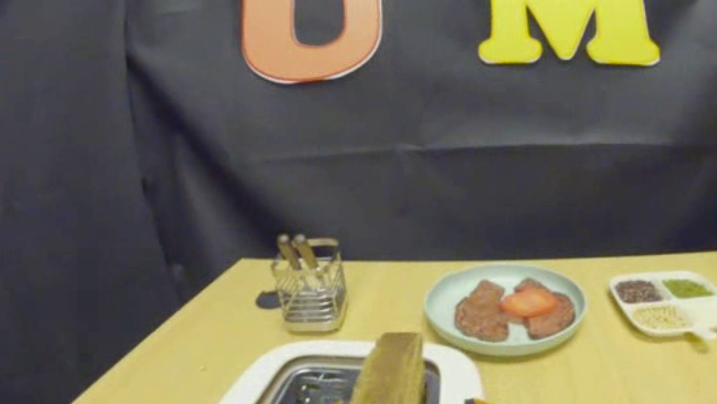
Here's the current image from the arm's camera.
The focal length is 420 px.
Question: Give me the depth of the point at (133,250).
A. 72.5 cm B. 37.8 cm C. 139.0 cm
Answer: A.

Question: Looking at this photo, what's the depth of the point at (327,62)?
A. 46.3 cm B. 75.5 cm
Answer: B.

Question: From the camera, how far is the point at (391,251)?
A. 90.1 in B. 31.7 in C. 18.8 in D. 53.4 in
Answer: B.

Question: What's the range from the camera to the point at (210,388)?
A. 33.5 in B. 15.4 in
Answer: B.

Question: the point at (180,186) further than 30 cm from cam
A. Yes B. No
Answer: A.

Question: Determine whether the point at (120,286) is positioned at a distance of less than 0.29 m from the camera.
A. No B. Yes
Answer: A.

